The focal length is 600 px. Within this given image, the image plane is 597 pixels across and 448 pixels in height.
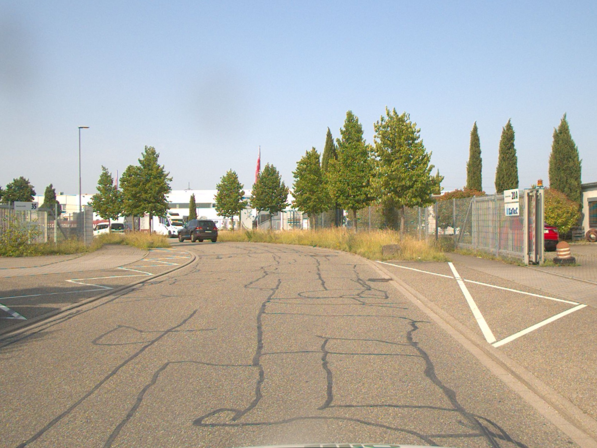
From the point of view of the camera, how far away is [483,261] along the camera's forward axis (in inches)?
746

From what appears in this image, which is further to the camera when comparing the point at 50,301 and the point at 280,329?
the point at 50,301

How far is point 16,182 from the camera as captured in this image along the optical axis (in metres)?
56.5

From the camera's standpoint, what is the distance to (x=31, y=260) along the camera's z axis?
22.5 m

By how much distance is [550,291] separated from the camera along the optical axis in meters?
11.5

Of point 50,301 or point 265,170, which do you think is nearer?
point 50,301

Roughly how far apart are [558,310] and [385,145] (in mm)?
14109

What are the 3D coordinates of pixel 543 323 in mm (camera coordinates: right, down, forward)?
(3431, 1326, 8333)

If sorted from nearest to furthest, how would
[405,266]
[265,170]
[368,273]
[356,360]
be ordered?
[356,360]
[368,273]
[405,266]
[265,170]

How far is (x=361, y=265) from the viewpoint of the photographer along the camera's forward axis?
19.6 m

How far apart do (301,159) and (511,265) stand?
21937 mm

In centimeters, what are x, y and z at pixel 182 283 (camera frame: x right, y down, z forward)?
(-287, 140, 1502)

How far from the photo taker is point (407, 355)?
6895 millimetres

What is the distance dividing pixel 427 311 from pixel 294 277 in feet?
19.5

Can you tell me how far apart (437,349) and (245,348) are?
2311mm

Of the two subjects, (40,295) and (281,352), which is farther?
(40,295)

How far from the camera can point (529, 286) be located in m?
12.4

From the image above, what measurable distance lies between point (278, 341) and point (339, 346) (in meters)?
0.83

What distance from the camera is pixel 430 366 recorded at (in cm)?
644

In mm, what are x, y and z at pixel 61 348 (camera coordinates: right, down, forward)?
(-2978, 1492, 7704)

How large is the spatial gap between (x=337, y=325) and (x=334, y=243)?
22.1 meters

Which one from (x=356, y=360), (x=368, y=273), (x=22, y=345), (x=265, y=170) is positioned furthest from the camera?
(x=265, y=170)

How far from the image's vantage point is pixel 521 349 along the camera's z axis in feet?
22.7
